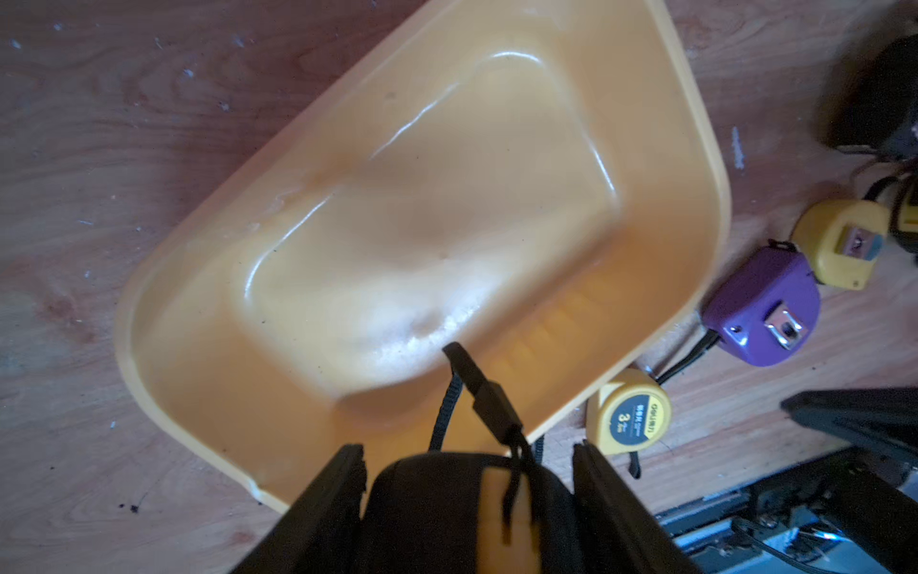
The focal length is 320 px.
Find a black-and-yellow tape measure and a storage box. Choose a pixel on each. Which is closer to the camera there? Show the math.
Black-and-yellow tape measure: at (447, 506), depth ≈ 7.0 cm
Storage box: at (199, 348), depth ≈ 15.3 cm
Compare the depths: 7.0 < 15.3
Closer to the camera: black-and-yellow tape measure
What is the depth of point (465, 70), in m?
0.169
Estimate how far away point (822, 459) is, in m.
0.330
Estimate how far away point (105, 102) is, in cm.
14.7
